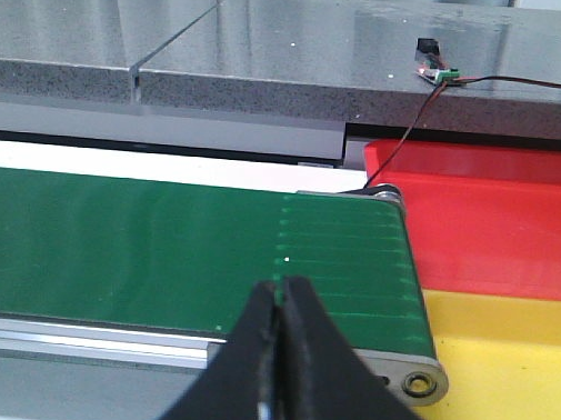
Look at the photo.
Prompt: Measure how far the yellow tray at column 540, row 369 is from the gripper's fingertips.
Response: 29.6 cm

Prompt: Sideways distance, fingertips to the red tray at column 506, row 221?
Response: right 20.8 cm

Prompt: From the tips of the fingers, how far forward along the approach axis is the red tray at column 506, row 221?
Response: 36.8 cm

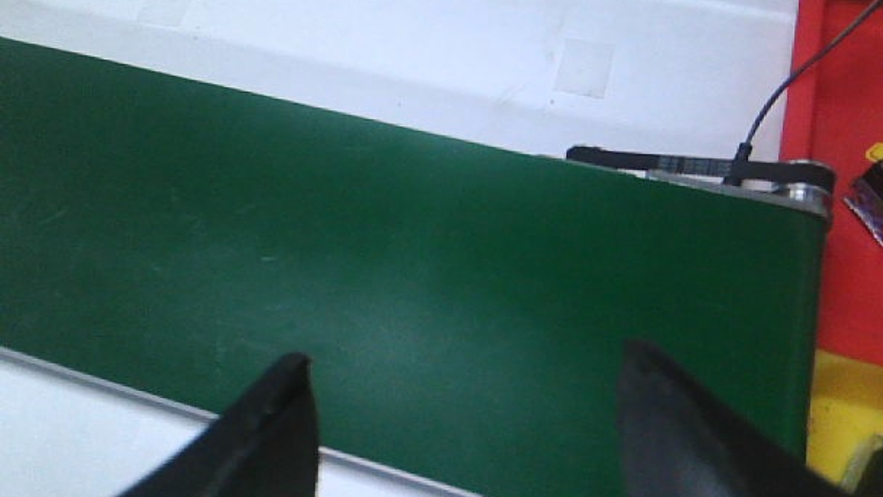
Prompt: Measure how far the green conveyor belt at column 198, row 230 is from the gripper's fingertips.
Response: 23.6 cm

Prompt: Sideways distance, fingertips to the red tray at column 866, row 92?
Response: right 22.7 cm

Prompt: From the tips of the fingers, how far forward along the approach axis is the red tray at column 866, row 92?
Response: 31.3 cm

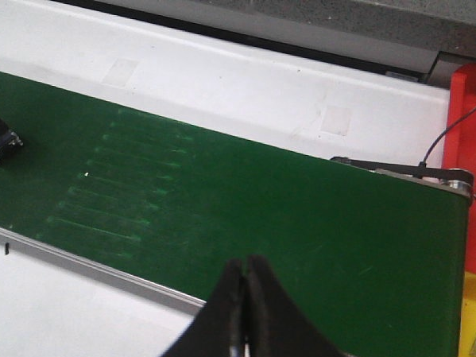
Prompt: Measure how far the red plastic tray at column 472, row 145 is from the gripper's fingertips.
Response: 39.6 cm

